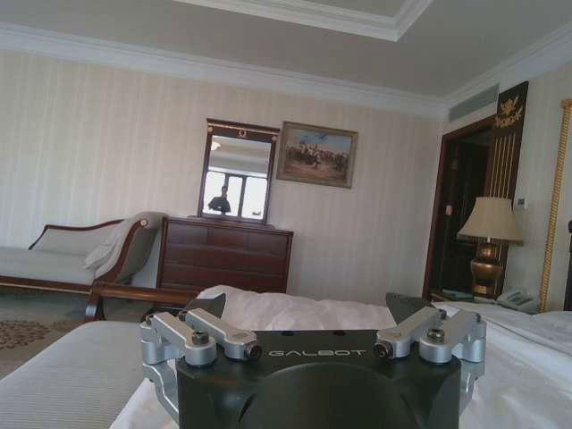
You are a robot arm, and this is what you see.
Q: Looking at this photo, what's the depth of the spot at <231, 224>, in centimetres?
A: About 314.4 centimetres.
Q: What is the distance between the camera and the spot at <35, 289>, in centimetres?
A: It's about 322.4 centimetres away.
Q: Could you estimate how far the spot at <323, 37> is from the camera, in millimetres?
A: That's 2860 millimetres.
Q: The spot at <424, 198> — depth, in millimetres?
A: Roughly 3864 millimetres from the viewpoint.
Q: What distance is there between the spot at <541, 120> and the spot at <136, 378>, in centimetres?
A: Approximately 296.9 centimetres.
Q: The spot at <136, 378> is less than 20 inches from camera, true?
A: no
